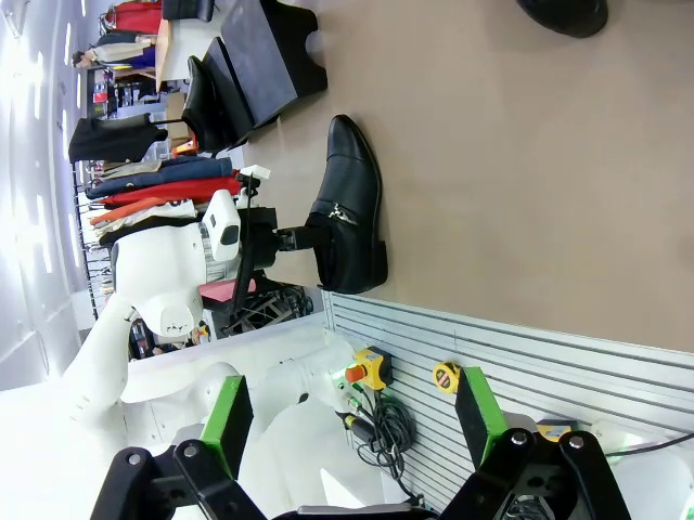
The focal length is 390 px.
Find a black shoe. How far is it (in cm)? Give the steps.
Position in the image: (352, 264)
Endpoints: (338, 116), (350, 292)
Size in pixels = √((350 − 338)² + (292 − 116)²) = 176 px
Physical size ≈ 26.8 cm
Distance from the camera = focal length × physical size ÷ size in pixels = 390 × 26.8 ÷ 176 = 59.4 cm
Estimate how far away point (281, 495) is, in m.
1.395
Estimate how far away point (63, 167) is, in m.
5.525
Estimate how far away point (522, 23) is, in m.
0.310
